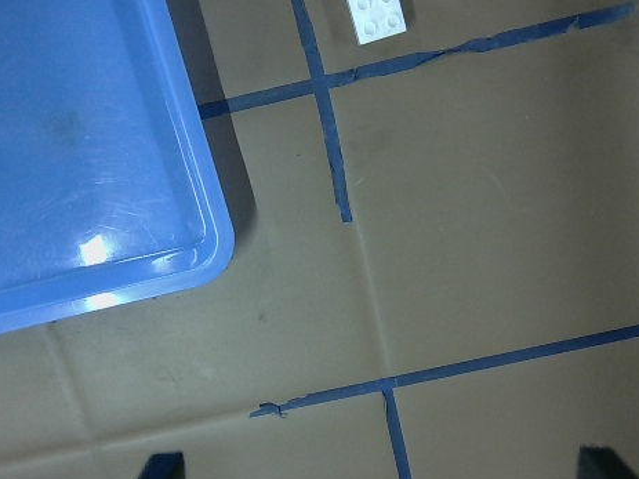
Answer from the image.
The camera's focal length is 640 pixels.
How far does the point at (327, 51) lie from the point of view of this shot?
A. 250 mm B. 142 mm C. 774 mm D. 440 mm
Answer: D
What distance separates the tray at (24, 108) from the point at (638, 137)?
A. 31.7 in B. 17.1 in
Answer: B
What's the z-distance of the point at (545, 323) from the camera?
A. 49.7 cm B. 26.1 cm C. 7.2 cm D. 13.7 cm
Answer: A
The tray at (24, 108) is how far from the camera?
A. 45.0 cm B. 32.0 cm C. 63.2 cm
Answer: A
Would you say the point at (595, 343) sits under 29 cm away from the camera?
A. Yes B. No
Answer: B
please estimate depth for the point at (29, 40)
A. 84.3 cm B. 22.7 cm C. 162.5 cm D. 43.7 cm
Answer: D
